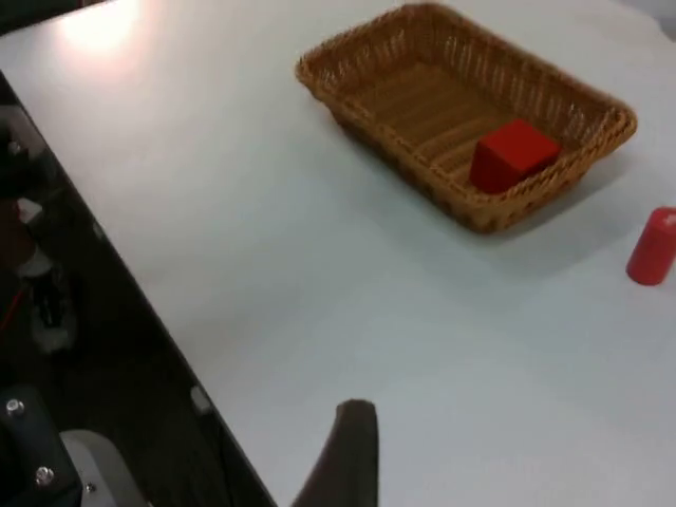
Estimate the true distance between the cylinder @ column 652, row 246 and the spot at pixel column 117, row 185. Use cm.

46.4

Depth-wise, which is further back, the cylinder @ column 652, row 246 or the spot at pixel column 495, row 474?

cylinder @ column 652, row 246

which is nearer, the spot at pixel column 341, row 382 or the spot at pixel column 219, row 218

spot at pixel column 341, row 382

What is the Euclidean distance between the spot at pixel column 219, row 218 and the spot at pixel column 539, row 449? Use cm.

32.8

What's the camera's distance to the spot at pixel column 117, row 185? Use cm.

61.2

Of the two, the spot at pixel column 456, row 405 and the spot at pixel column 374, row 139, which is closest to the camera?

spot at pixel column 456, row 405

